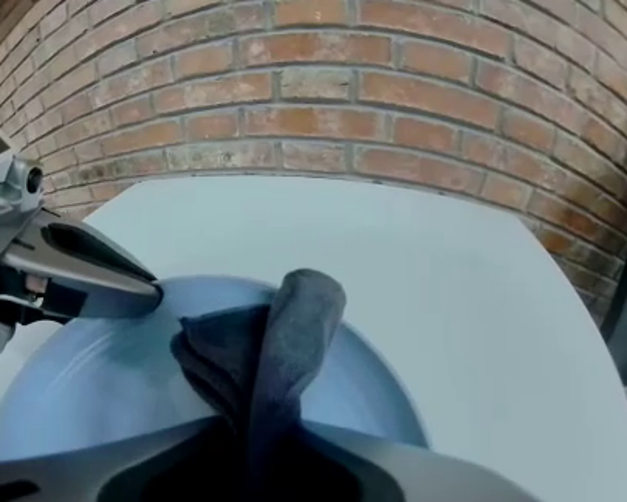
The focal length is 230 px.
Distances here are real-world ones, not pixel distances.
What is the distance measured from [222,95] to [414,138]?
326mm

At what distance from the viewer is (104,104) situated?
1.167 feet

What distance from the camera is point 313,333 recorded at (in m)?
0.096

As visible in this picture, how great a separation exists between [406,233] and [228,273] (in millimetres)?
221

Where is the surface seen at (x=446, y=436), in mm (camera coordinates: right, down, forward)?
(90, 106, 113)

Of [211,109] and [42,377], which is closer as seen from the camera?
[42,377]

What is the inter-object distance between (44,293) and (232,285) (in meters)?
0.116

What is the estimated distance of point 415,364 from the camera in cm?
15.3

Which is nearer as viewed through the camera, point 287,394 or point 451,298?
point 287,394

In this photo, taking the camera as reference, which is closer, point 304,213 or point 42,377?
point 42,377

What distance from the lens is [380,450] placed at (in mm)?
61

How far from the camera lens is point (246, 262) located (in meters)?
0.231

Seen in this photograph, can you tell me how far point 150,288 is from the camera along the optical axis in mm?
127

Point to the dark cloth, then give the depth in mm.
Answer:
[277, 341], 90 mm

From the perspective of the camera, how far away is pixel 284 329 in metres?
0.093

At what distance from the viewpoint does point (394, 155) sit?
0.407 m

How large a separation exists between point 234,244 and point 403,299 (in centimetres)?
18.3

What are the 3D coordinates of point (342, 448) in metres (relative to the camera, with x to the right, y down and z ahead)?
(0.014, 0.064, 0.062)
